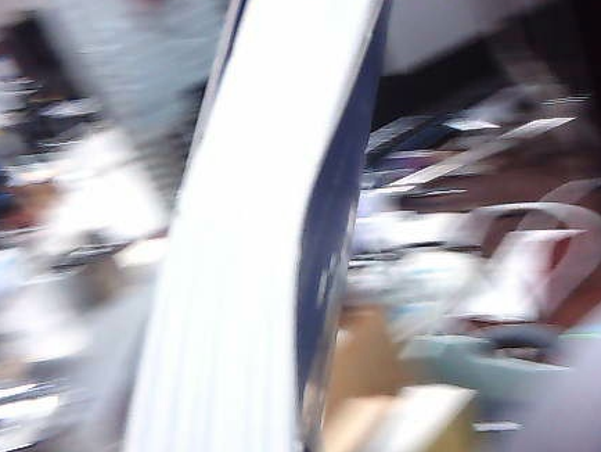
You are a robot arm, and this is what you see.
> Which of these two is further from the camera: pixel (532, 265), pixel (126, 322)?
It would be pixel (532, 265).
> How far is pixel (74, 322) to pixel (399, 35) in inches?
That's roughly 25.3in.
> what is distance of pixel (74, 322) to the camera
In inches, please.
The camera is 36.6in from pixel (74, 322).
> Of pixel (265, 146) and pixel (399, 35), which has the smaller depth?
Pixel (265, 146).
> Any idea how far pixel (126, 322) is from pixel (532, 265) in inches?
roughly 19.0in
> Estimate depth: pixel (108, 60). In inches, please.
Close to 103.4in.
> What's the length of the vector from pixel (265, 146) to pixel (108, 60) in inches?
About 107.8in, straight-line.
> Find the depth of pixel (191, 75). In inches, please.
Its depth is about 106.3in.
